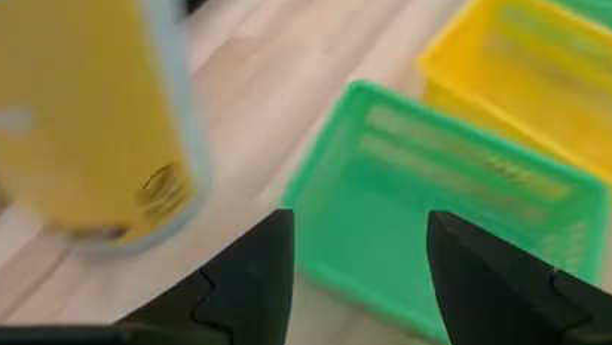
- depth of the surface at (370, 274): 11 inches
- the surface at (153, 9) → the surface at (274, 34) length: 8 inches
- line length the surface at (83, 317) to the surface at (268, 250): 9 inches
